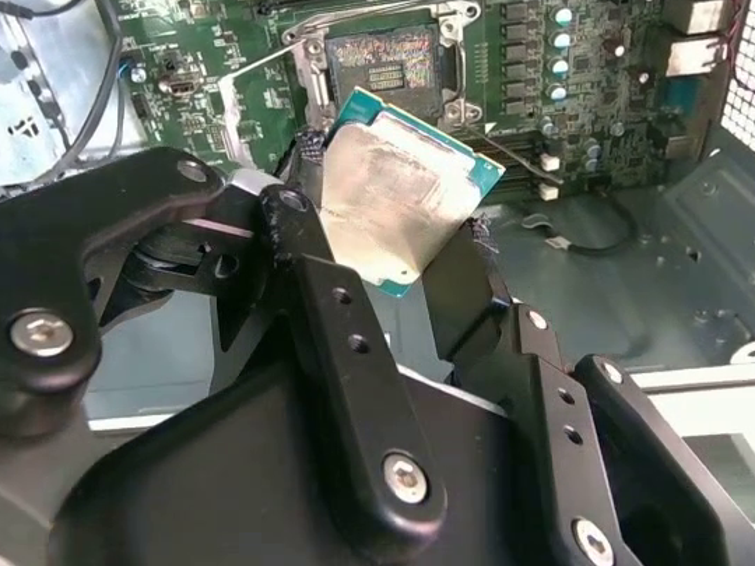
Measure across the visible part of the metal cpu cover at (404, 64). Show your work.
Real span ≈ 8.9 cm
Edges: (296, 66), (465, 63)
Span in pixels = √((465 - 296)² + (66 - 63)²) = 169 px
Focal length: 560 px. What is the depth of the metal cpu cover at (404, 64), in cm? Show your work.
Depth = focal length · real span / span in pixels = 560 · 8.9 / 169 = 29.5 cm
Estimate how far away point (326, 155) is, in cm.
13.9
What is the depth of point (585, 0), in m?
0.277
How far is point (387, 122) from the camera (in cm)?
13.5
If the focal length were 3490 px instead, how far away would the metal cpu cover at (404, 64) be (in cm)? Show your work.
Depth = focal length · real span / span in pixels = 3490 · 8.9 / 169 = 183.8 cm
